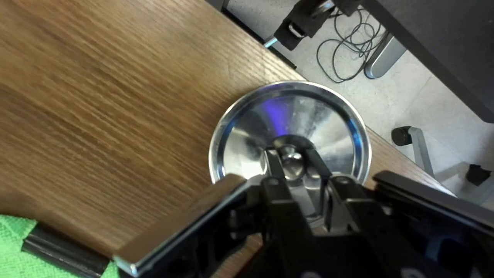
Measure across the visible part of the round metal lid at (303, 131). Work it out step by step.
Actual size: about 9.9 cm
Edge pixels: (214, 131), (366, 132)
Size in pixels = sqrt((366 - 214)^2 + (132 - 131)^2) = 152 px
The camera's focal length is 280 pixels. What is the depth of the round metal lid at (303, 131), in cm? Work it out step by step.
Distance = focal length * actual size / size in pixels = 280 * 9.9 / 152 = 18.2 cm
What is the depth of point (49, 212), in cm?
17.5
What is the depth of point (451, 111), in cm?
100.0
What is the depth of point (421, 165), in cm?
84.4
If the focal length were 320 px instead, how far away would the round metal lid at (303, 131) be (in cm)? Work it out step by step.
Distance = focal length * actual size / size in pixels = 320 * 9.9 / 152 = 20.8 cm
